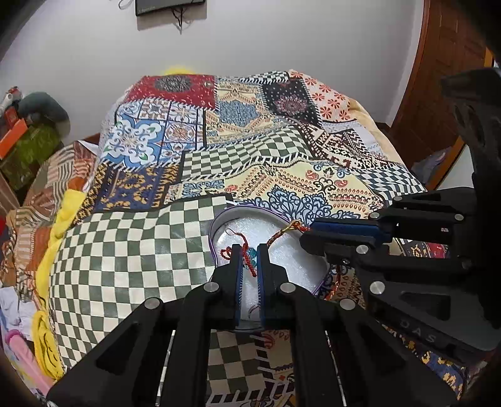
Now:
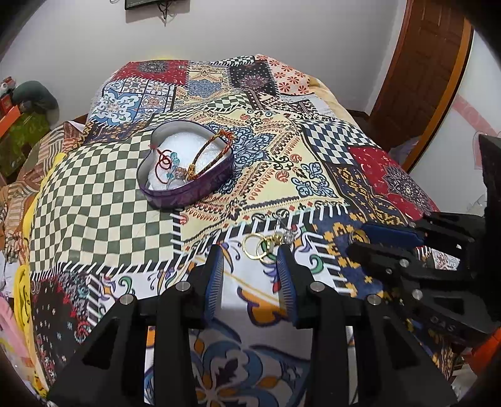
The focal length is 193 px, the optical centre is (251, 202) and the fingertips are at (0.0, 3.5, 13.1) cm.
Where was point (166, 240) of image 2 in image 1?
[252, 368]
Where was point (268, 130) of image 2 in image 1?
[349, 206]
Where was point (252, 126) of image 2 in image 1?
[324, 193]
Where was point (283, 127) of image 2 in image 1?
[366, 202]
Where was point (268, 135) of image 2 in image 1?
[352, 215]
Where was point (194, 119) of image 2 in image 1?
[252, 181]
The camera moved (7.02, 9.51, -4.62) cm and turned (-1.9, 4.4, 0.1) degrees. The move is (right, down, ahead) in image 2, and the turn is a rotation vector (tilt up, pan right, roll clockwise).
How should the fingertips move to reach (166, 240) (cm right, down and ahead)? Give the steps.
Match in image 1: (252, 368)
Lens distortion: too large to triangulate
Depth by eye ≈ 16.3 cm
Right of the camera ≈ -7.9 cm
Down from the camera ≈ 3.6 cm
From the fingertips = (right, down, depth) - fingertips = (-7.9, 3.6, 16.3) - (0.0, 3.5, 13.1) = (-7.9, 0.1, 3.2) cm
If I closed now, would that point be between the fingertips? no
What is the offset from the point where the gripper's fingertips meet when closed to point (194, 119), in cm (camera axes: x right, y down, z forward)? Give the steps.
Match in image 1: (252, 181)
Lens distortion: too large to triangulate
Depth by eye ≈ 26.0 cm
Right of the camera ≈ -8.5 cm
Down from the camera ≈ -12.4 cm
From the fingertips = (right, down, depth) - fingertips = (-8.5, -12.4, 26.0) - (0.0, 3.5, 13.1) = (-8.5, -15.9, 12.9) cm
If I closed now, would that point be between the fingertips? no
